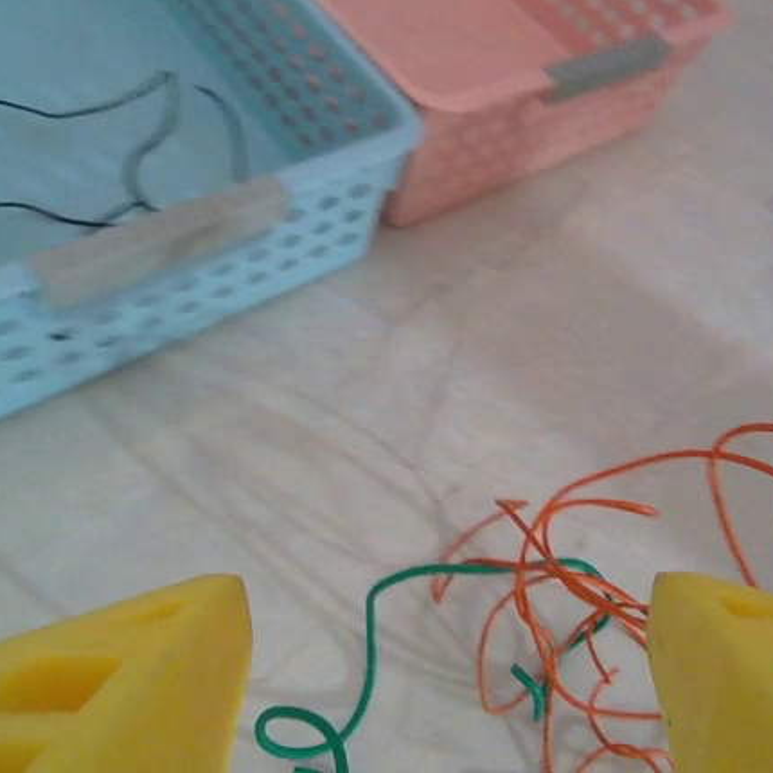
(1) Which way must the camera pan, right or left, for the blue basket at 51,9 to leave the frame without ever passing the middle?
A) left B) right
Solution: B
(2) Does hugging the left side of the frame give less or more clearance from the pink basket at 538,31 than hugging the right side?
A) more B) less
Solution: A
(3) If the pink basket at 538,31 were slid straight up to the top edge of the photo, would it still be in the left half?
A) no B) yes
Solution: A
